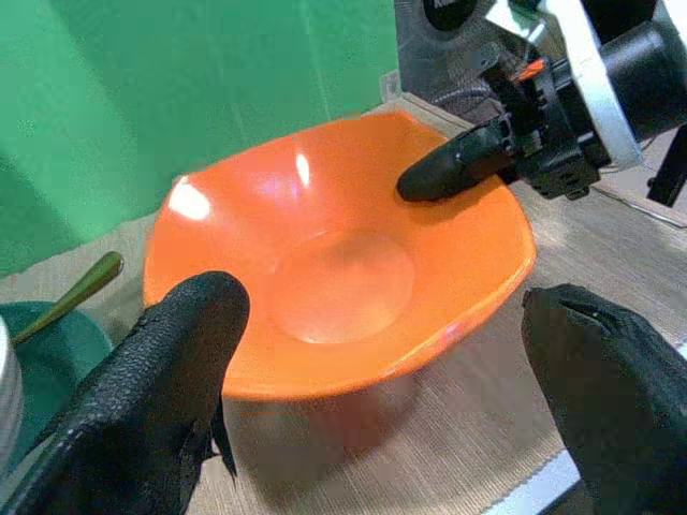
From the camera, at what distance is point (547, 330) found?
0.297ft

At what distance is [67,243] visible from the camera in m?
0.37

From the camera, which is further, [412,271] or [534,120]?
[412,271]

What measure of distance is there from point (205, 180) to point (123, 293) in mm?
110

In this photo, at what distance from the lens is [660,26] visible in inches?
6.33

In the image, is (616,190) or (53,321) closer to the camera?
(53,321)

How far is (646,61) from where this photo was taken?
0.16 meters

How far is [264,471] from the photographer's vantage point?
0.686 ft

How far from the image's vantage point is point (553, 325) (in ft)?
0.29

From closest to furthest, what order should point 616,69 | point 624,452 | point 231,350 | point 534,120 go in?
point 624,452
point 231,350
point 616,69
point 534,120

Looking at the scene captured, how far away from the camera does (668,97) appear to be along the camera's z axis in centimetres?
16.1

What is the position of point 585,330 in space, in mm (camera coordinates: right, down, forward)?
(42, 13, 77)

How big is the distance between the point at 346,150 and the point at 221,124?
14.4 cm

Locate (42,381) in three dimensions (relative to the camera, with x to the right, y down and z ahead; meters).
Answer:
(-0.172, 0.071, 0.244)

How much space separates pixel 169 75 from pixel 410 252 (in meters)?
0.23

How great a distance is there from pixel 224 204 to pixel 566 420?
0.806 ft

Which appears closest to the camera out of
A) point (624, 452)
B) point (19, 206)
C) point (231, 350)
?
point (624, 452)

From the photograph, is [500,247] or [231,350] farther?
[500,247]

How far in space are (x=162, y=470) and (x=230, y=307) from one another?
35 millimetres

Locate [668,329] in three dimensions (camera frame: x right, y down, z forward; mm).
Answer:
(160, 37, 217)

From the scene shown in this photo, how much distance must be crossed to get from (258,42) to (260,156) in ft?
0.42

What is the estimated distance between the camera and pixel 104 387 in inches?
2.32

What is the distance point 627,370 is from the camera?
0.218 feet
